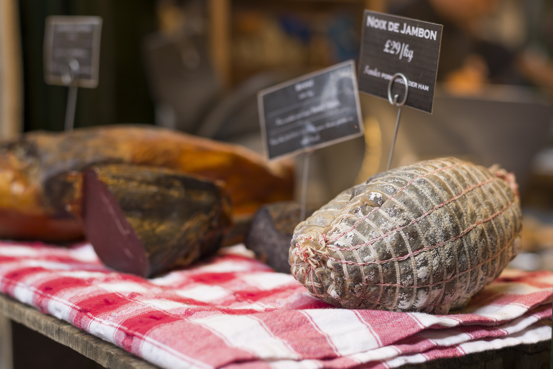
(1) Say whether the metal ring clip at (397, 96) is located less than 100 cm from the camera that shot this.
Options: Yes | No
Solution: Yes
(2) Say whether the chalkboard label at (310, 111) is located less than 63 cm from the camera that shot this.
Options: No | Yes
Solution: No
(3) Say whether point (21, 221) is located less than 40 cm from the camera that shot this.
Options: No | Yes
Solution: No
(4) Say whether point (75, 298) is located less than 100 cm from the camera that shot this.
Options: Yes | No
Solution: Yes
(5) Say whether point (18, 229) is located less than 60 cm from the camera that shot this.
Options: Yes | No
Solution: No
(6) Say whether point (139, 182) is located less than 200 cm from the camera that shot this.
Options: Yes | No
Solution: Yes
